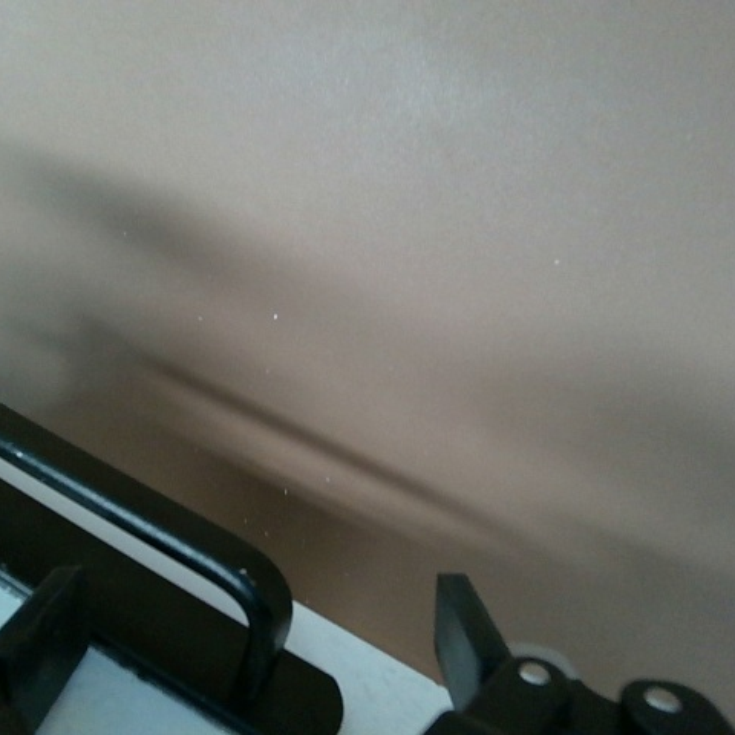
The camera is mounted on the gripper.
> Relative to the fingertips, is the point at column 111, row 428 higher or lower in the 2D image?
The point at column 111, row 428 is higher in the 2D image.
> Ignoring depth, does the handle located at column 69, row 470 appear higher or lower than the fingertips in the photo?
The handle located at column 69, row 470 is higher in the photo.
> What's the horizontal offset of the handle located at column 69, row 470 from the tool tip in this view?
Something like 5.5 cm to the left.
